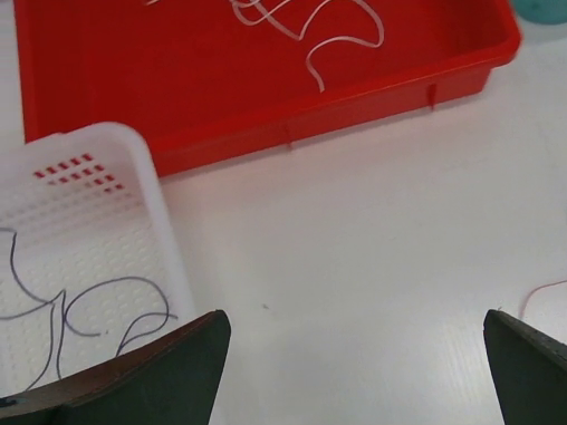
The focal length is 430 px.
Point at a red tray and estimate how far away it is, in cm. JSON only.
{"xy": [212, 87], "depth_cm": 45.8}
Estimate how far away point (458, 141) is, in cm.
42.3
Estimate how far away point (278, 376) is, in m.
0.398
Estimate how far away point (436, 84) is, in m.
0.375
